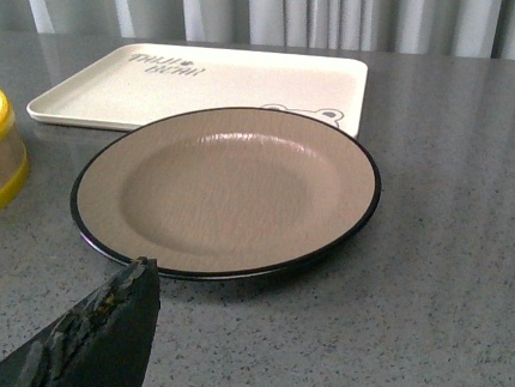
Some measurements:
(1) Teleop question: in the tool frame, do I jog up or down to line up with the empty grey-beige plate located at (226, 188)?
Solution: down
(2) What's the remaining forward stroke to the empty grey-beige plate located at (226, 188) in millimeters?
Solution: approx. 248 millimetres
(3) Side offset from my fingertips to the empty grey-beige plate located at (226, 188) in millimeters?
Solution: left by 72 millimetres
